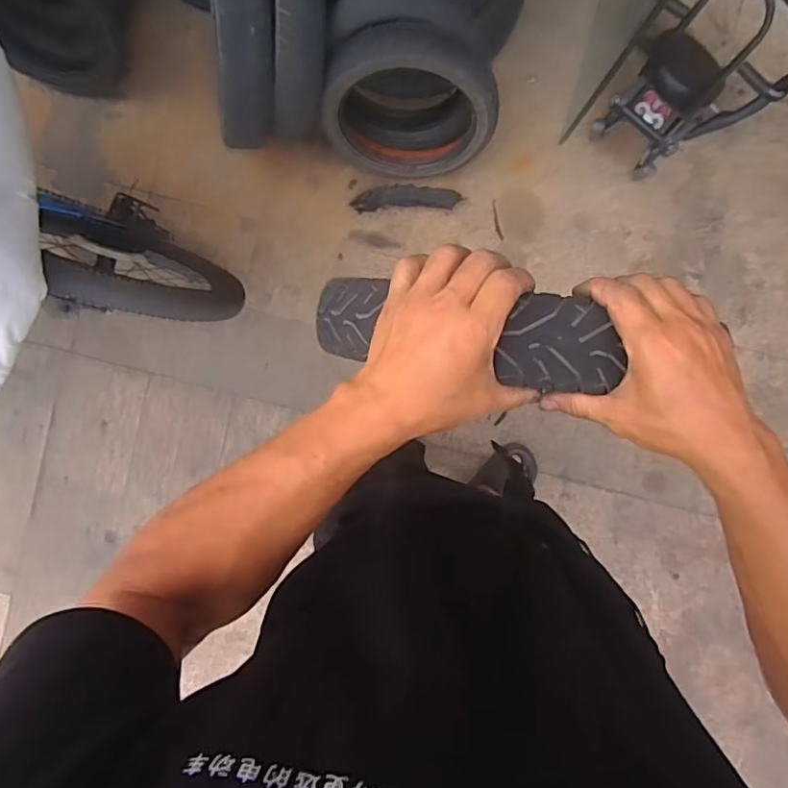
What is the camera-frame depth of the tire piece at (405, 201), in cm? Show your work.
Opposite edges: (350, 201), (462, 197)
Physical span parallel to the image plane ≈ 24.6 cm
Span in the image = √((462 − 350)² + (201 − 197)²) = 112 px
Focal length ≈ 570 px
Depth = focal length × physical span ÷ span in the image = 570 × 24.6 ÷ 112 = 125.2 cm
